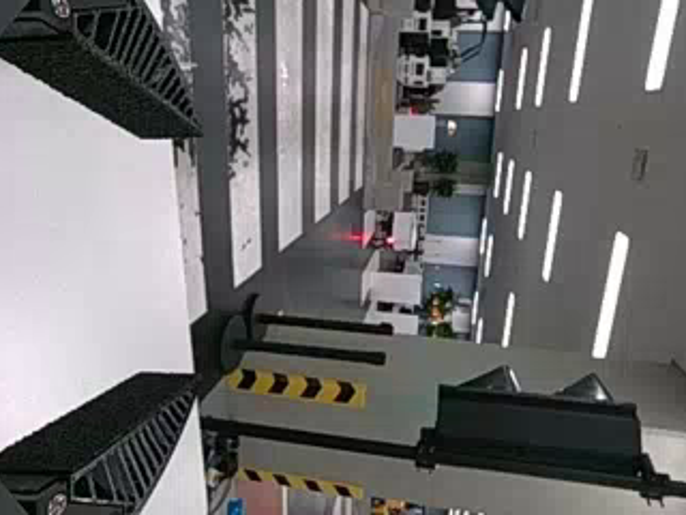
Query: What is the depth value of pixel 221,247? Measure in m.
Result: 2.51
Query: Identify the one closer to the camera: pixel 453,451 or pixel 206,327.
Result: pixel 453,451
Query: Pixel 221,247 from pixel 453,451, distance? Measure in m.
Result: 1.54
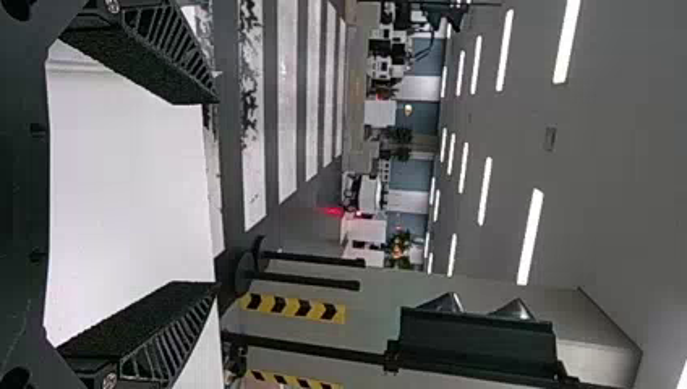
Query: What is the depth value of pixel 543,297? Measure in m.
Result: 2.81
Query: Identify the one closer to the camera: pixel 332,198 or pixel 89,292.
Result: pixel 89,292
Query: Pixel 516,252 from pixel 543,297, distance? Measure in m.
Result: 1.88
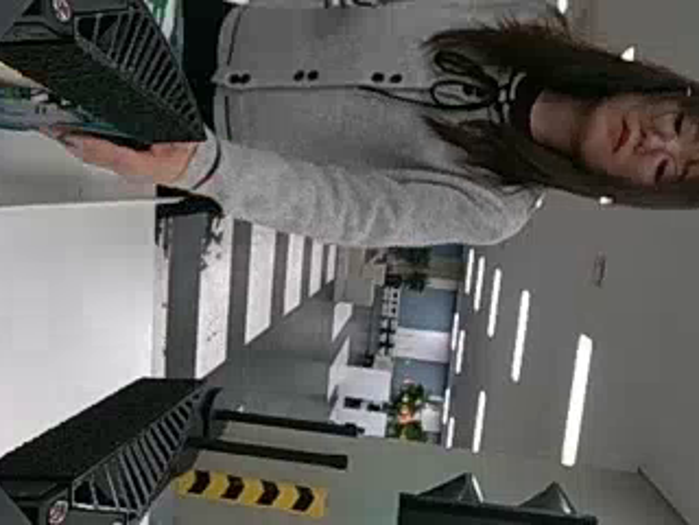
Query: What is the depth value of pixel 208,257? Measure in m.
Result: 2.66
Query: Identify the one closer to the camera: pixel 516,434 or pixel 180,375.
Result: pixel 180,375
Query: Pixel 169,302 from pixel 573,228, distance? Measure in m.
Result: 4.09
